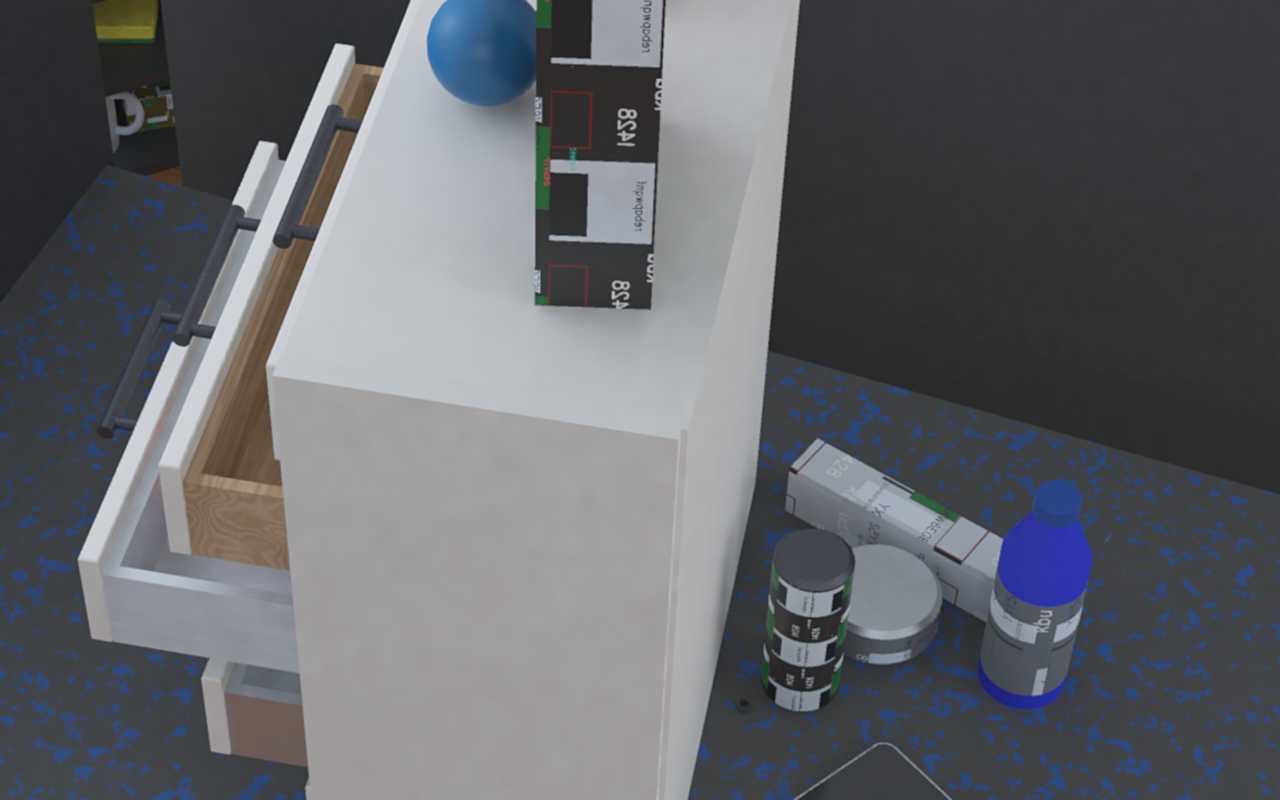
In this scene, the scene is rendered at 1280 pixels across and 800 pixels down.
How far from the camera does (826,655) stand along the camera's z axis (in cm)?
181.6

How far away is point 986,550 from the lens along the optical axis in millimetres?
1903

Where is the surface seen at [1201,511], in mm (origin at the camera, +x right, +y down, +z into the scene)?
(405, 80, 1998)

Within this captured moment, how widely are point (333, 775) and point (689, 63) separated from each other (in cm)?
46.8

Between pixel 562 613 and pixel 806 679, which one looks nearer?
pixel 562 613

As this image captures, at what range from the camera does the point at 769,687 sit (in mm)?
1855

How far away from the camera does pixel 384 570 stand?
1.494 m

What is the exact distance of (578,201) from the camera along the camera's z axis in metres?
1.387

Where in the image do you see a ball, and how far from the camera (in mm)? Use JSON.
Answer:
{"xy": [483, 49], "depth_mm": 1502}

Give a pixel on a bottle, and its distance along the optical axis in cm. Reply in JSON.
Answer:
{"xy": [1036, 601], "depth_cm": 178.8}

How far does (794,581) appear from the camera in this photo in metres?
1.767

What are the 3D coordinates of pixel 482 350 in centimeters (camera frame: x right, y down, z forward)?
(-8.1, -2.5, 141.7)

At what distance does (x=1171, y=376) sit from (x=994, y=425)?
0.646ft

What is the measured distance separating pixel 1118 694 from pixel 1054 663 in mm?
70

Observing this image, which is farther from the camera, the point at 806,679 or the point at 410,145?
the point at 806,679

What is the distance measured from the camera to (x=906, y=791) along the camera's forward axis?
5.931 feet

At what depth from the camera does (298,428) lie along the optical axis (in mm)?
1425

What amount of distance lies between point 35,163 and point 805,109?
1.922 feet

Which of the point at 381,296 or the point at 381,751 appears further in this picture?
the point at 381,751
